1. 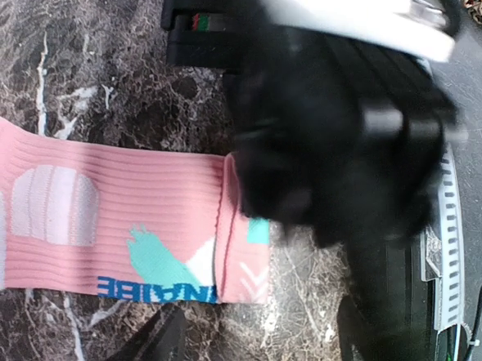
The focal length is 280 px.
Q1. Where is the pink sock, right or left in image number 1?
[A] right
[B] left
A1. B

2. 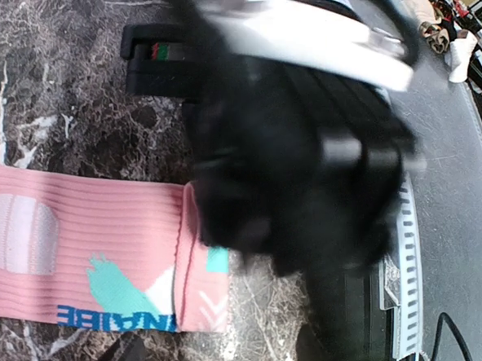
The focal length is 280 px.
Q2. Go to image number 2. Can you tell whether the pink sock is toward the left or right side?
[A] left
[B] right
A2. A

